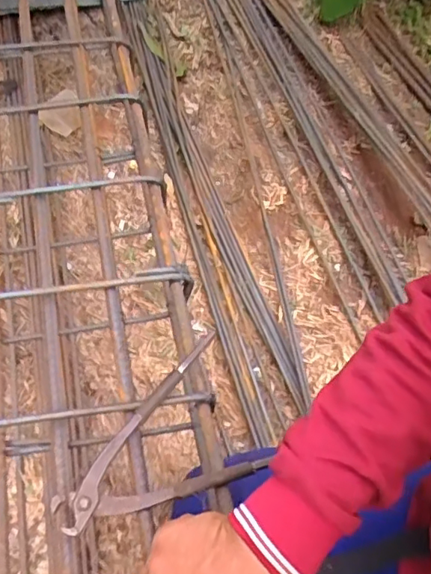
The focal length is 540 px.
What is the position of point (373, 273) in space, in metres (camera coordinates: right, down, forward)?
(0.276, -0.023, 0.964)

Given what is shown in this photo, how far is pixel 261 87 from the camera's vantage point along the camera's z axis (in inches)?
42.86

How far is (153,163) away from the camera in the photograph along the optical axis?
3.554 ft

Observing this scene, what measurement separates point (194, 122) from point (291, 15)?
0.29m

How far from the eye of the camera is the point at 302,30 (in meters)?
1.08

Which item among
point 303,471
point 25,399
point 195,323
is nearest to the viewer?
point 303,471

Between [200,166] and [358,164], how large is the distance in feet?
0.99

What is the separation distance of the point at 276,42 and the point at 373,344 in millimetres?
878

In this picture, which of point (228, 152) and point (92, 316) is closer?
point (92, 316)

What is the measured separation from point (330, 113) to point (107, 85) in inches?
18.53

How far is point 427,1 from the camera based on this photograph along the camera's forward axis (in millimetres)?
1152

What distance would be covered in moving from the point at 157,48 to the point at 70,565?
1.04m

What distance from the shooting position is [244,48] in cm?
112.2

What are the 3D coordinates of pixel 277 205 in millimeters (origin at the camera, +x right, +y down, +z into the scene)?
(117, -152, 1025)

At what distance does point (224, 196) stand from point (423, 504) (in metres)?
0.68

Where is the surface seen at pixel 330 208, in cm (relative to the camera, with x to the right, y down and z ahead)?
(21.4, -14.6, 102.4)

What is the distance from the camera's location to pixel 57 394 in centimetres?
84.9

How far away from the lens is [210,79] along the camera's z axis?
1.13 metres

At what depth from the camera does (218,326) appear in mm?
919

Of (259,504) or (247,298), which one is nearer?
(259,504)

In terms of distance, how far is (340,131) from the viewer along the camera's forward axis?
1.06 meters

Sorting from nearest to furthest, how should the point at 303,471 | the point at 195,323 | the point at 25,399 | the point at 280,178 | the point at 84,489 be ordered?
1. the point at 303,471
2. the point at 84,489
3. the point at 25,399
4. the point at 195,323
5. the point at 280,178

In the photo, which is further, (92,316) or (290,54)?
(290,54)
